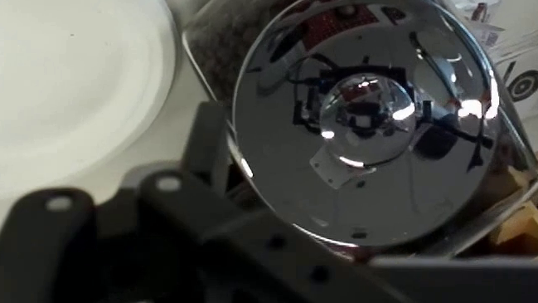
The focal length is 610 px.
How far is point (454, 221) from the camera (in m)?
0.294
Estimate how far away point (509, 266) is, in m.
0.096
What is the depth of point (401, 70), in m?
0.287
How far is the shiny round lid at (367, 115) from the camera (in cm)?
29.1
